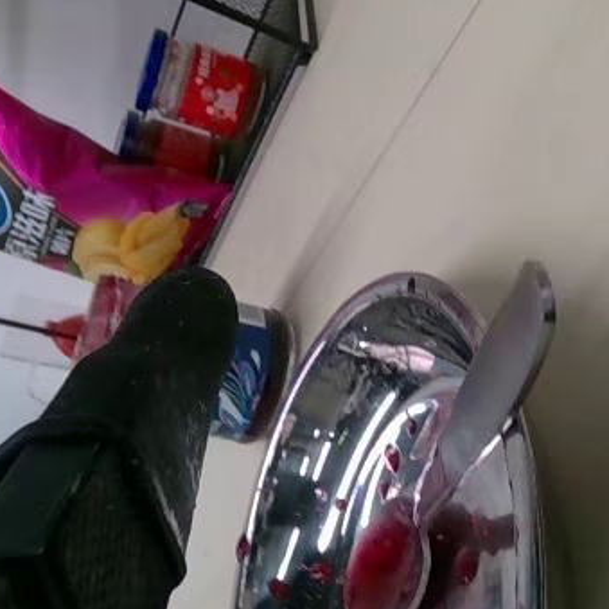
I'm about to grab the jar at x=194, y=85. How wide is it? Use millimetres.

77 millimetres, roughly.

